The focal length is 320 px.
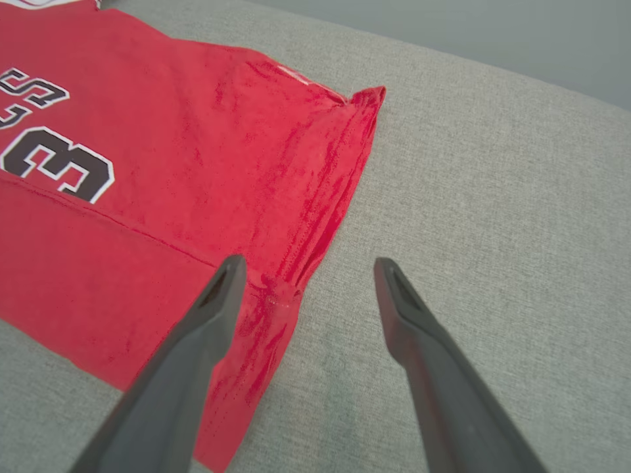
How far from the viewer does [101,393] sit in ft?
0.532

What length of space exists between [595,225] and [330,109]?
202 millimetres

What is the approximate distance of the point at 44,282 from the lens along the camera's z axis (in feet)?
0.577

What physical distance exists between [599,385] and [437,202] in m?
0.139

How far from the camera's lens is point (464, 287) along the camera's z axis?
0.653 feet

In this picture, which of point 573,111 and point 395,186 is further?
point 573,111

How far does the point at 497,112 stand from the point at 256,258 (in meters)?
0.228

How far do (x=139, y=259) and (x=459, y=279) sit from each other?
0.192 metres

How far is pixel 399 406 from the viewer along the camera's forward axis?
0.562ft

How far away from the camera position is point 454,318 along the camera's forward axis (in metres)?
0.191

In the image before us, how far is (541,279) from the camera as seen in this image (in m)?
0.207

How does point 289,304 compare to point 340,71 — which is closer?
point 289,304

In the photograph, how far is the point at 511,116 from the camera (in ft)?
0.873

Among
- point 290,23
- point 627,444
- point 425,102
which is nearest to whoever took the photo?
point 627,444

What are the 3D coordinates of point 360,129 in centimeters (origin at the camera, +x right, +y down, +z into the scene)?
(3.1, -7.5, 22.6)

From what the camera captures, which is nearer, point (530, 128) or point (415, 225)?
point (415, 225)

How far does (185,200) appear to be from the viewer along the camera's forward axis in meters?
0.200

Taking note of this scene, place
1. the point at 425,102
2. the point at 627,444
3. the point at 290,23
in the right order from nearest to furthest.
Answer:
the point at 627,444, the point at 425,102, the point at 290,23

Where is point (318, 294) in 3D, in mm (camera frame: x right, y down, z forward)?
(1, 34, 188)

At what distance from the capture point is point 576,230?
0.737 feet

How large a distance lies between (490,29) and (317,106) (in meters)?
0.334

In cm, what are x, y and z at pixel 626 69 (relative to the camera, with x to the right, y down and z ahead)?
(38.7, -20.8, 40.1)

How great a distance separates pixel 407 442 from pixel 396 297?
0.121 meters
